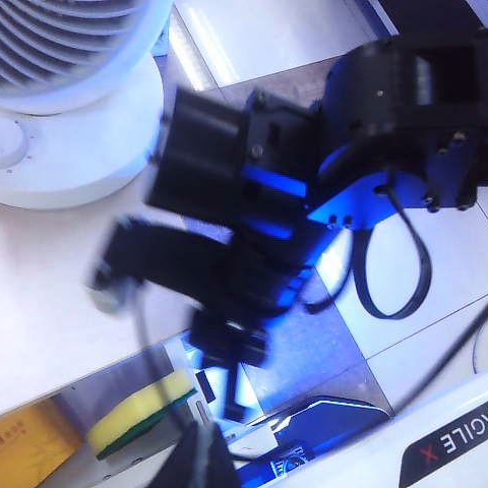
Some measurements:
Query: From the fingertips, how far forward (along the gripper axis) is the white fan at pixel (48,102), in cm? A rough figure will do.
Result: Around 23 cm
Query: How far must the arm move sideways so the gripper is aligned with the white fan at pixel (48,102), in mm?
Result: 117 mm to the left
